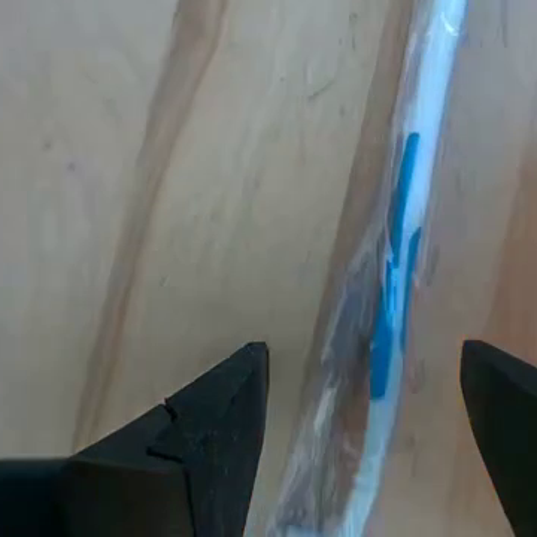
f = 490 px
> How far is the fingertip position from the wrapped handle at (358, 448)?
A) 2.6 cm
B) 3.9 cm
A) 2.6 cm
